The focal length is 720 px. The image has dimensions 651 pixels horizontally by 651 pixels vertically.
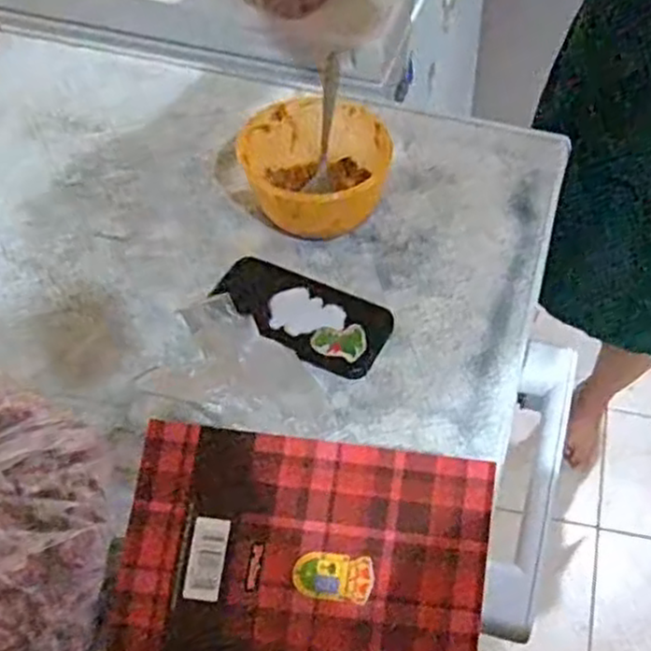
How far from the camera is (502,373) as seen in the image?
0.615 metres

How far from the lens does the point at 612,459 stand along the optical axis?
4.711 ft

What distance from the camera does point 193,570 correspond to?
1.567ft

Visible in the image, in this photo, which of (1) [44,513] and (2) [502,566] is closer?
(1) [44,513]

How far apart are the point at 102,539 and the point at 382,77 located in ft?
2.238

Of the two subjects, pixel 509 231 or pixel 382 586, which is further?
pixel 509 231

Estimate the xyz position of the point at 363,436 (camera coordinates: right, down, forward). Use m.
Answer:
(0.033, 0.092, 0.569)

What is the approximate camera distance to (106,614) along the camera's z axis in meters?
0.473

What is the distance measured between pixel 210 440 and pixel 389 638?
0.599 ft

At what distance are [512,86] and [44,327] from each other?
1.442m

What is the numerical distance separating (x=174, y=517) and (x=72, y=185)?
0.418m

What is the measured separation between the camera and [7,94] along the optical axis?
86.3 centimetres

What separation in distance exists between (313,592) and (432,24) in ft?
3.251

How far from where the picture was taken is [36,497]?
46.8 centimetres

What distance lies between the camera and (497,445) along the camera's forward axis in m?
0.569

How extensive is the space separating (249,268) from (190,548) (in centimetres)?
29.5

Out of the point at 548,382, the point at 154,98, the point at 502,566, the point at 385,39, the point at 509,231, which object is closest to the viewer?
the point at 502,566

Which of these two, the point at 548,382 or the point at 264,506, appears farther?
the point at 548,382

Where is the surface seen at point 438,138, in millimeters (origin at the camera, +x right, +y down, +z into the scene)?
(127, -193, 806)

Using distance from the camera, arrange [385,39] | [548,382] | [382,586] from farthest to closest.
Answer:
[385,39], [548,382], [382,586]

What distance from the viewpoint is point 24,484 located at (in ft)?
1.574

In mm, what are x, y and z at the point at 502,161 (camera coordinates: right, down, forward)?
(191, -167, 775)

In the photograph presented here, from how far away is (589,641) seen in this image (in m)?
1.206
